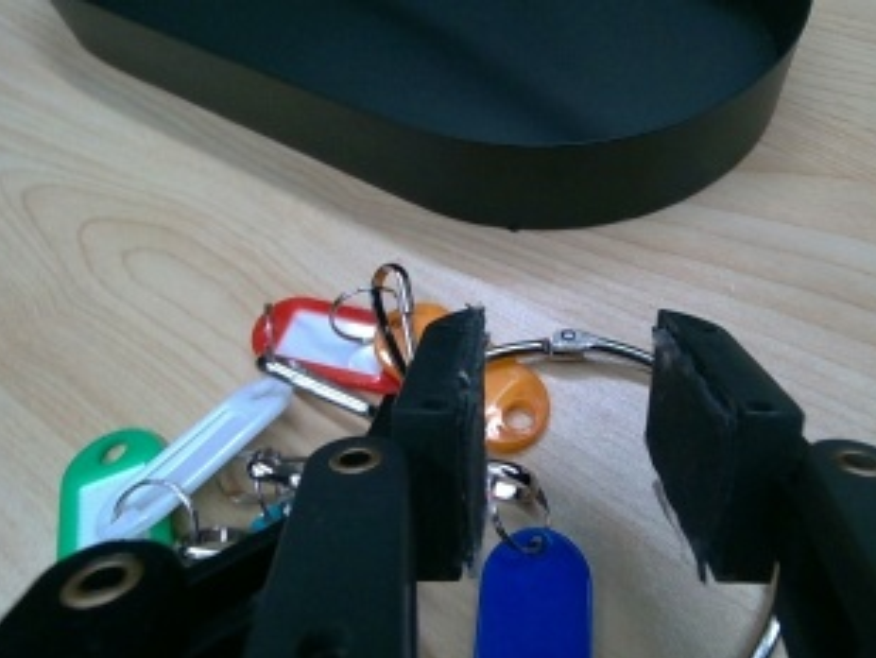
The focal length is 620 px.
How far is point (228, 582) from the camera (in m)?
0.064
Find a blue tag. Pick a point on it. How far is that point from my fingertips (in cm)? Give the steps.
Where the fingertips would meet: pixel (566, 387), depth ≈ 11.2 cm
Blue tag: pixel (534, 608), depth ≈ 11.4 cm
Forward = object depth - fingertip depth = 11.4 - 11.2 = 0.2 cm
Right of the fingertips ≈ -0.6 cm
Down from the fingertips ≈ 4.1 cm
Straight-line distance = sqrt(forward^2 + right^2 + down^2) = sqrt(0.2^2 + (-0.6)^2 + 4.1^2) = 4.1 cm
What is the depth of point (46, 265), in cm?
17.6
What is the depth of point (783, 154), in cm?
18.2
